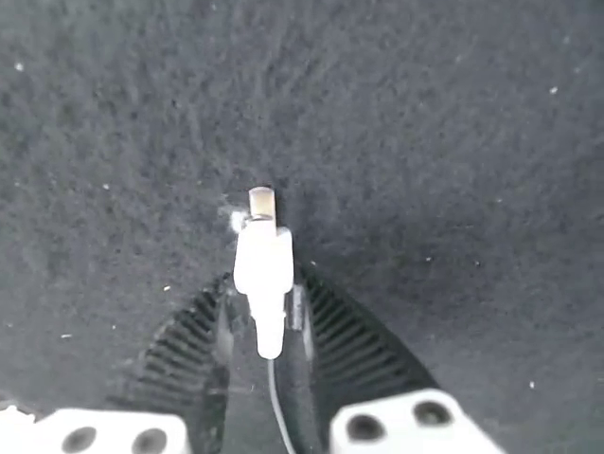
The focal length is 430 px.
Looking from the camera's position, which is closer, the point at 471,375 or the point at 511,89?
the point at 511,89

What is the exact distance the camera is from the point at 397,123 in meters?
0.099

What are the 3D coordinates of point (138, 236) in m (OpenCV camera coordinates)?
(-0.046, 0.003, 0.120)

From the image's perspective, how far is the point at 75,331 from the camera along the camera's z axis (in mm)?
141

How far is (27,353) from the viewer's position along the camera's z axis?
0.486ft

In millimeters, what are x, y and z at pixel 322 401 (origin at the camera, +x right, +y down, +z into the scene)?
(4, 34, 85)

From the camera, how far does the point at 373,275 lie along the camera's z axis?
0.396 ft

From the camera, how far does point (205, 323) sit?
0.335 feet

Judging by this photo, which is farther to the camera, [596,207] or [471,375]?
[471,375]

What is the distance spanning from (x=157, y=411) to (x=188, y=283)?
51 mm

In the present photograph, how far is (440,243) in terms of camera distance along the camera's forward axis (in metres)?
0.114

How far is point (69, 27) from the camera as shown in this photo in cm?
9.3

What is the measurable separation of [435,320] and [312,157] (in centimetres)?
6.2

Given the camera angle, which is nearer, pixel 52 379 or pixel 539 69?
pixel 539 69

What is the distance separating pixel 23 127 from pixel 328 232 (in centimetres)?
8.1

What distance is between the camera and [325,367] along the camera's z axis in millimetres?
92

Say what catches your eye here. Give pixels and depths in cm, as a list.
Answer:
- held plug (263,254): 11.0 cm
